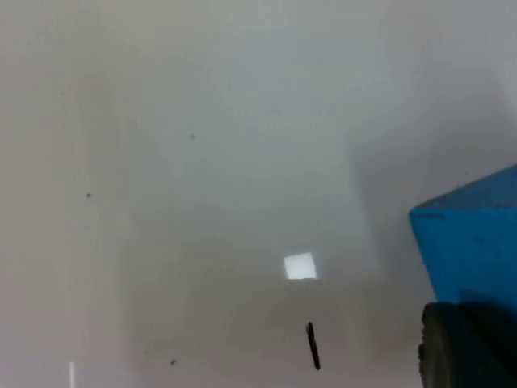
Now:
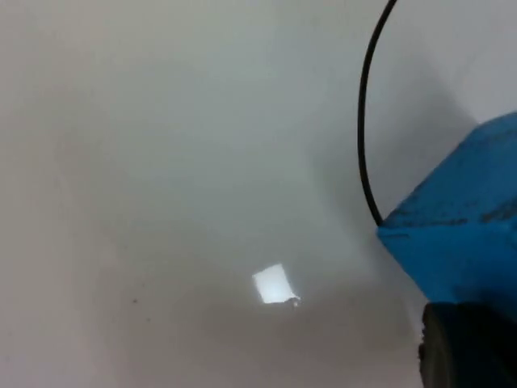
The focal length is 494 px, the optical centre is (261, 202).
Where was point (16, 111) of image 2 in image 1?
[362, 18]
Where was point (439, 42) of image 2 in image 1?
out of view
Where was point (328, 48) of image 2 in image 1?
out of view
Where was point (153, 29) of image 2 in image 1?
out of view
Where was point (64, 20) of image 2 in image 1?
out of view
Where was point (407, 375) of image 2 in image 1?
out of view
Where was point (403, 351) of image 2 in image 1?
out of view
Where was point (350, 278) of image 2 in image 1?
out of view
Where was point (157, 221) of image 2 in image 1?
[453, 135]
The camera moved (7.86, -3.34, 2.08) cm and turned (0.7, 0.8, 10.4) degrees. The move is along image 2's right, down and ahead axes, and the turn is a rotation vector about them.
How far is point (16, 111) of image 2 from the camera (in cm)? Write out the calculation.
Match in image 1: (362, 18)
Lens distortion: small
With the camera's turn undone = (362, 18) rotated by (-0.7, -0.8, -10.4) degrees = (320, 11)
Disparity in x = 320 − 16 = 304 px
Pixels from centre = 320 − 261 = 59 px
Depth = (focal length × move right − pixels from centre × move ahead) ÷ disparity = (494 × 7.86 − 59 × 2.08) ÷ 304 = (3882.84 − 122.72) ÷ 304 = 3760.12 ÷ 304 = 12.4 cm
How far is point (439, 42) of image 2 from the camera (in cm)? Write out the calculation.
Match in image 1: out of view, so can't triangulate
Depth ≈ 15.7 cm
